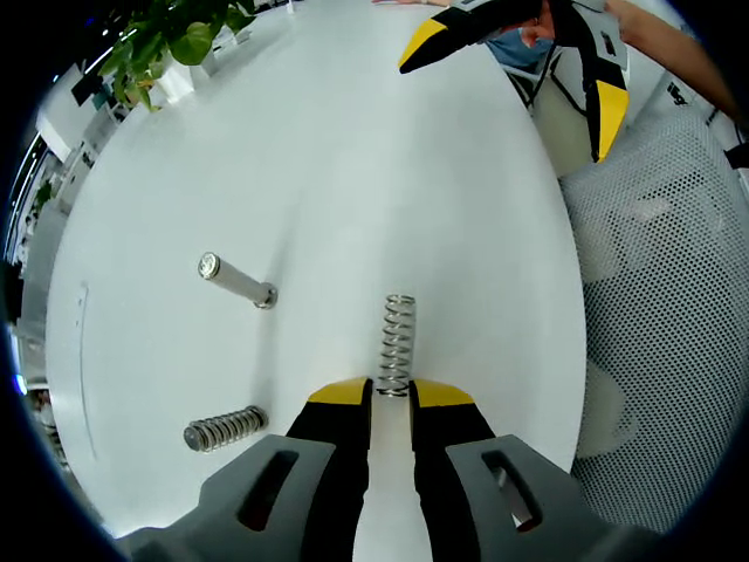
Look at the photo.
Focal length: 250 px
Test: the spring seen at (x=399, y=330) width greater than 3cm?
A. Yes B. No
B.
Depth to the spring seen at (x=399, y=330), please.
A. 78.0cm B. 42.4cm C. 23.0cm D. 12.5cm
D.
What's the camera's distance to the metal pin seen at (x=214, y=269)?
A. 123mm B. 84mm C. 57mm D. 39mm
B.
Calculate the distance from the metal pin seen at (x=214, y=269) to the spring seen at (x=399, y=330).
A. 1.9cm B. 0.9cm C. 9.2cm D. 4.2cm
C.
